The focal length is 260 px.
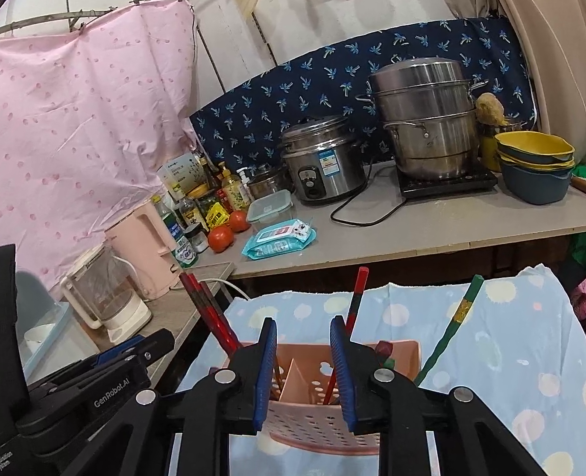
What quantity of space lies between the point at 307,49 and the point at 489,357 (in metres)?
1.18

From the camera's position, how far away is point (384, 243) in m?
0.55

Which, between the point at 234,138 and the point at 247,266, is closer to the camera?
the point at 247,266

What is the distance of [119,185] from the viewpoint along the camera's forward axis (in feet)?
2.53

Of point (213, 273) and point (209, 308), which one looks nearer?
point (209, 308)

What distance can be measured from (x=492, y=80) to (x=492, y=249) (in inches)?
24.84

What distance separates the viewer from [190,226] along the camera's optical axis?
0.93 m

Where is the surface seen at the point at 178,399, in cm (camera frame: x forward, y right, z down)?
(6.6, -3.7, 5.0)

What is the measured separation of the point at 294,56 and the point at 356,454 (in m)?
1.26

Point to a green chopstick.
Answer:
(455, 324)

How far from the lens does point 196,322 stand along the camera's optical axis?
52.8 centimetres

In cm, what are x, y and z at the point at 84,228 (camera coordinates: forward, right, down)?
(63.9, -65.3, -4.7)

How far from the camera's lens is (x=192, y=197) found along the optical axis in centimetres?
105.4

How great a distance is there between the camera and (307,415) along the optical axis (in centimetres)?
18.8

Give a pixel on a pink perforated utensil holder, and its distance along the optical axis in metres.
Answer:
(314,418), 0.187 metres

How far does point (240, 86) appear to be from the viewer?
975 millimetres

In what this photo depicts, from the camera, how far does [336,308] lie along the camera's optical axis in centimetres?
45.9

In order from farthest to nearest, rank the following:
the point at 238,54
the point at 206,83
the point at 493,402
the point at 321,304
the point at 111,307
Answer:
the point at 206,83 → the point at 238,54 → the point at 111,307 → the point at 321,304 → the point at 493,402

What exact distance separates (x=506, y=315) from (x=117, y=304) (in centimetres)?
82.7
